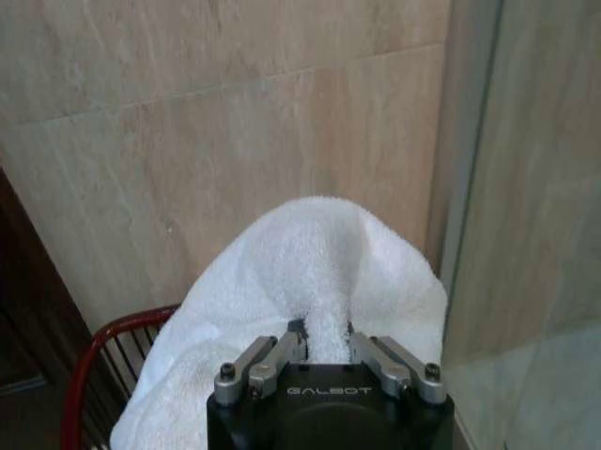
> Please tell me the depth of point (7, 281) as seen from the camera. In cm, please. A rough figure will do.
36
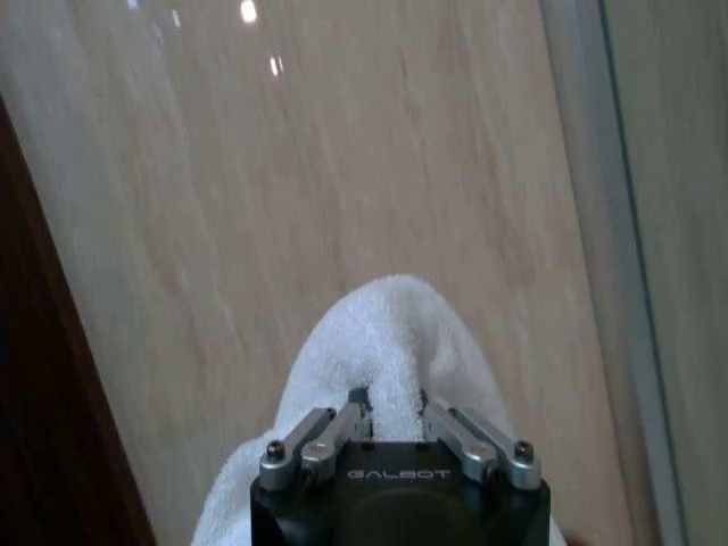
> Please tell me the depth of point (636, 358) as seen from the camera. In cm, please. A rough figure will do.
35
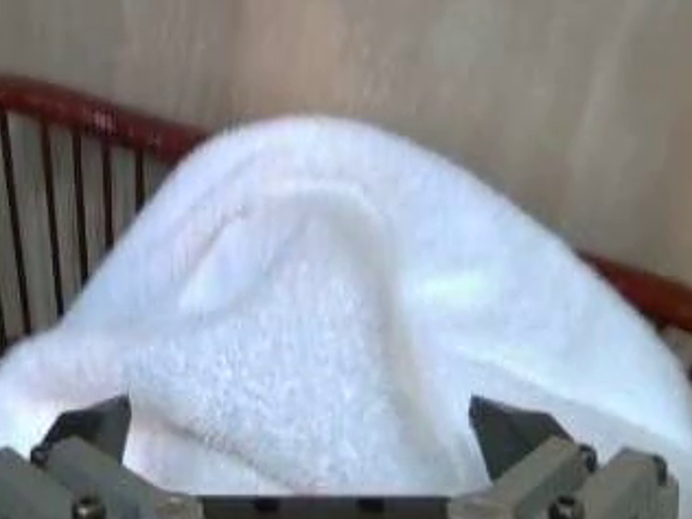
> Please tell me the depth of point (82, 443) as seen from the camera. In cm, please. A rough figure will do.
16
